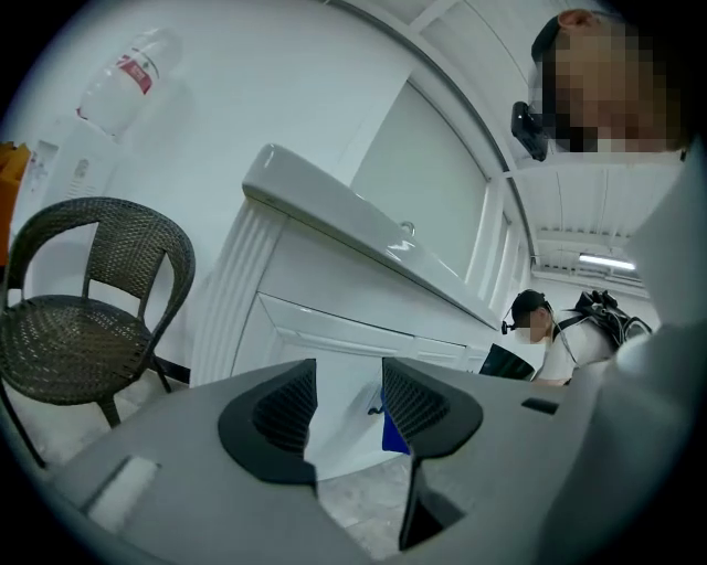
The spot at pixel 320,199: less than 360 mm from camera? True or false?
True.

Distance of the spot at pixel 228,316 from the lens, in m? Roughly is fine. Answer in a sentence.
Measured from the camera, the spot at pixel 228,316 is 0.16 m away.

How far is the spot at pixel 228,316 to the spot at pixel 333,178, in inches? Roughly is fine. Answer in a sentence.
A straight line from the spot at pixel 228,316 to the spot at pixel 333,178 would be 7 in long.

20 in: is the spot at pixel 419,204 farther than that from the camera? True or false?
True.

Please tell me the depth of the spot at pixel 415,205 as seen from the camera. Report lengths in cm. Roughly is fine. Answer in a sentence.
Looking through the camera, the spot at pixel 415,205 is about 111 cm away.

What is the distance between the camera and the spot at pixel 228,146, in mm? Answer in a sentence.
The spot at pixel 228,146 lies at roughly 456 mm from the camera.

